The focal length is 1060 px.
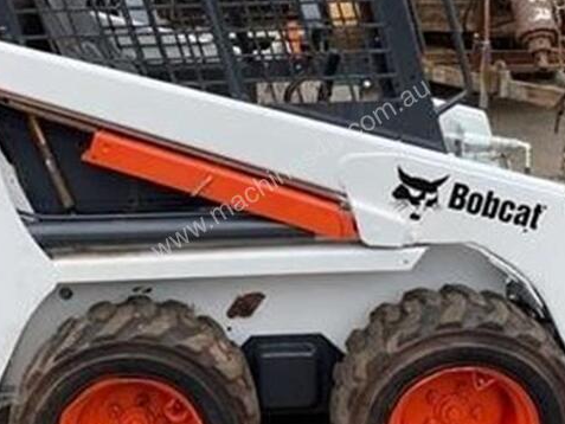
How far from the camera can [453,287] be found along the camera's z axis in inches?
114

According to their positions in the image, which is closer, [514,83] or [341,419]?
[341,419]

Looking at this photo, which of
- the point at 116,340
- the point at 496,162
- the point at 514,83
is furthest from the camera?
the point at 514,83

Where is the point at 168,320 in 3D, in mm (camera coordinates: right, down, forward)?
(-294, 280, 2762)

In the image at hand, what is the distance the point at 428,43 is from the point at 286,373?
5.92 meters

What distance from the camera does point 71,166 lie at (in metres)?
2.85

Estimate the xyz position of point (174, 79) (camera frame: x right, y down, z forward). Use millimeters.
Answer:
(-288, -353, 2821)

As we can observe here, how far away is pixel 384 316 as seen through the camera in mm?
2845

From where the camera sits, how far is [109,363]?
8.90 ft

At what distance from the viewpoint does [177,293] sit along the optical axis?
287 centimetres

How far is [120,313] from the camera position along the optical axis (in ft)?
9.08

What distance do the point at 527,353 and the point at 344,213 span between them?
1.96 feet

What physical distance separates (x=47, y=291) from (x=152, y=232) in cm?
31

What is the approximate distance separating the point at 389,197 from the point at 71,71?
2.86ft

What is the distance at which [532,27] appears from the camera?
746 cm

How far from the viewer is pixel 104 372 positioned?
2726mm

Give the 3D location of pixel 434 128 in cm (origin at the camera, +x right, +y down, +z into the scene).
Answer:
(41, -23, 287)

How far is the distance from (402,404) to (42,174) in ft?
3.73

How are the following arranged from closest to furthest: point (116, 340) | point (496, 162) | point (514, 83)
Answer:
point (116, 340) → point (496, 162) → point (514, 83)

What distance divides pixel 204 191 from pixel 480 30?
557cm

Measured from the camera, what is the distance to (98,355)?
2.71 meters

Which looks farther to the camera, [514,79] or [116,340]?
[514,79]

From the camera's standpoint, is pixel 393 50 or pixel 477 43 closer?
pixel 393 50
